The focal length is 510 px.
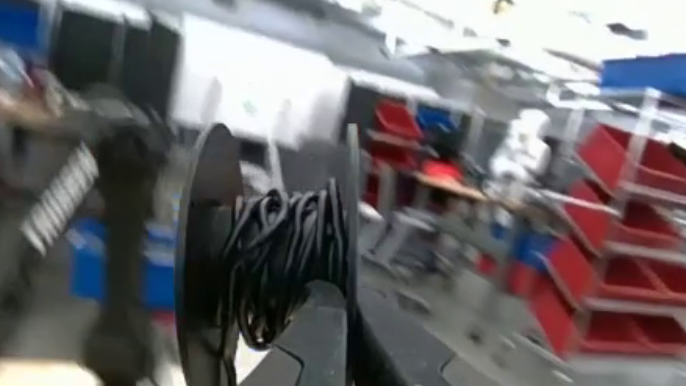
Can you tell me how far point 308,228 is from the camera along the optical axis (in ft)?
0.39

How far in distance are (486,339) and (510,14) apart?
3240mm

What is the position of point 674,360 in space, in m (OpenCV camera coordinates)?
(2.072, 1.055, 3.285)

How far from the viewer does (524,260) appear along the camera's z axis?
3333 millimetres

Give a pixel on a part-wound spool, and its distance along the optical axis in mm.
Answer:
[267, 260], 119 mm

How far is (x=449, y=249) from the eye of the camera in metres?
4.31

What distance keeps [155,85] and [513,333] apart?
3.08 meters

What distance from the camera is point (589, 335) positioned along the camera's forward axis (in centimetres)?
291.0

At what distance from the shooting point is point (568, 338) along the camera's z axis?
113.21 inches

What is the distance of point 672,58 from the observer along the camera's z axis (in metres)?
2.69

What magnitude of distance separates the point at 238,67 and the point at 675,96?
3.37 m

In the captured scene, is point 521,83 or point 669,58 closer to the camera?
point 669,58

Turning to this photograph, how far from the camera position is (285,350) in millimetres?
72

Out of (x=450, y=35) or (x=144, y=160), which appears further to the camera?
(x=450, y=35)

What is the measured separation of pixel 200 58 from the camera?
453.3cm

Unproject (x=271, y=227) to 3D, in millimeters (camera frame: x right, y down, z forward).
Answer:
(-17, 8, 120)

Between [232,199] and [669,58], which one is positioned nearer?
[232,199]

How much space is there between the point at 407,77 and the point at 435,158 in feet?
4.02
